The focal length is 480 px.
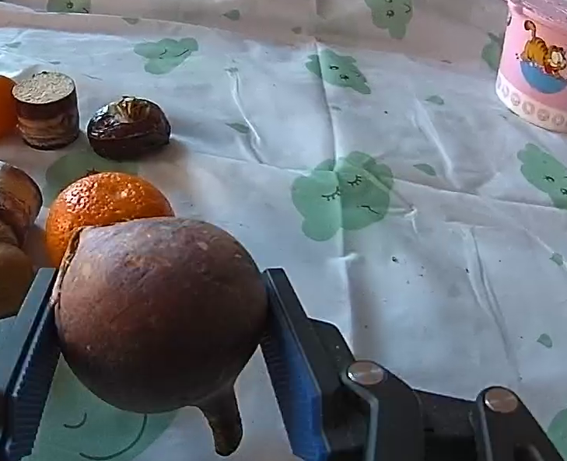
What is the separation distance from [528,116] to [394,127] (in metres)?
0.135

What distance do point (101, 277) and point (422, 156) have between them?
0.210 metres

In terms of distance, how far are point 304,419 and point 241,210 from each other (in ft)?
0.433

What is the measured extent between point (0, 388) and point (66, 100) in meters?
0.178

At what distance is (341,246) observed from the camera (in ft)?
0.641

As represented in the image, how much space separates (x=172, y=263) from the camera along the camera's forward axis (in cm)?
9.1

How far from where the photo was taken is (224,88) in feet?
0.941

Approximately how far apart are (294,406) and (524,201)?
0.214m

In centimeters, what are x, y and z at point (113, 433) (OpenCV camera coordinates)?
(-4.6, 6.1, 12.5)

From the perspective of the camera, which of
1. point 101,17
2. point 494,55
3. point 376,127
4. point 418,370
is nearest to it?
point 418,370

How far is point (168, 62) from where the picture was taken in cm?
30.4

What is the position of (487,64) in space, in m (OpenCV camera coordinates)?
(0.190, -0.135, 0.383)

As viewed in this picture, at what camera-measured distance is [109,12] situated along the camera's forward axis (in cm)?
35.6

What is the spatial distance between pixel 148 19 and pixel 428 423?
36.6 centimetres

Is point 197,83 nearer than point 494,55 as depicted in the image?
Yes

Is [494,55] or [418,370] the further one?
[494,55]

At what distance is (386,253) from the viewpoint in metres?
0.198

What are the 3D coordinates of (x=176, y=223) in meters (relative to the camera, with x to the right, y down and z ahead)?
(-0.023, -0.001, 0.101)

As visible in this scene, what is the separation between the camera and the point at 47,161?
0.210 metres

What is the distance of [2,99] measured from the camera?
0.207 meters

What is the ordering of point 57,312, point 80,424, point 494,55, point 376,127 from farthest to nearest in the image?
point 494,55, point 376,127, point 80,424, point 57,312

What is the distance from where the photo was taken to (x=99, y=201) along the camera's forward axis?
14.7 cm

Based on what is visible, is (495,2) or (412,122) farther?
(495,2)
